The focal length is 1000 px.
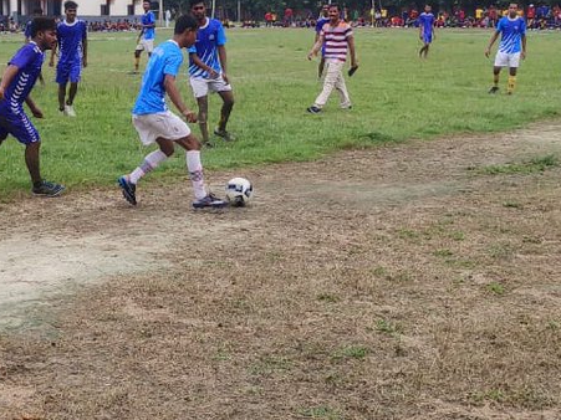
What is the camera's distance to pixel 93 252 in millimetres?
7166

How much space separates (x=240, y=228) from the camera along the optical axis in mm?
8122

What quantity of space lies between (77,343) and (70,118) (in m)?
9.95

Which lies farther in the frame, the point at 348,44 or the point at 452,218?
the point at 348,44

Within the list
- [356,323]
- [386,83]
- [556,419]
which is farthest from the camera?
[386,83]

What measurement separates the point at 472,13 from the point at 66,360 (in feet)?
233

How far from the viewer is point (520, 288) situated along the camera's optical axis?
644cm

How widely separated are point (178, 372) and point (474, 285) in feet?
7.87

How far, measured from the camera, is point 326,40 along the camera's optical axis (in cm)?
1625

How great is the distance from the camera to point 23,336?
208 inches

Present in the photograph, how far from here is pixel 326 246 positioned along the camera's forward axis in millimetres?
7487

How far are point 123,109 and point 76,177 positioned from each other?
6.09 meters

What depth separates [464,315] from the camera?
5.84 m

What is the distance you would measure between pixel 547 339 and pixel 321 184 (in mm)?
4969

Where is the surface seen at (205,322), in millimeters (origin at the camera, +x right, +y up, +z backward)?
(-417, -624, -5573)

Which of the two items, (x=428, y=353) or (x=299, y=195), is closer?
(x=428, y=353)

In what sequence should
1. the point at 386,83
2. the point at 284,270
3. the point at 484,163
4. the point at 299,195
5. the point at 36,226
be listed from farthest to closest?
the point at 386,83, the point at 484,163, the point at 299,195, the point at 36,226, the point at 284,270

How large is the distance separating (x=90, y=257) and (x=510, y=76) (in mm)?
13836

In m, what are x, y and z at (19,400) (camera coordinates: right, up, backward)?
(-1.17, -0.86, -4.40)

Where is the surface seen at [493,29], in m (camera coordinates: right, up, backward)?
(13.08, 11.31, -64.39)

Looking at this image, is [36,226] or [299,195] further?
[299,195]

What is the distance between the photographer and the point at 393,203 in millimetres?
9287

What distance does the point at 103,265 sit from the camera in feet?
22.3
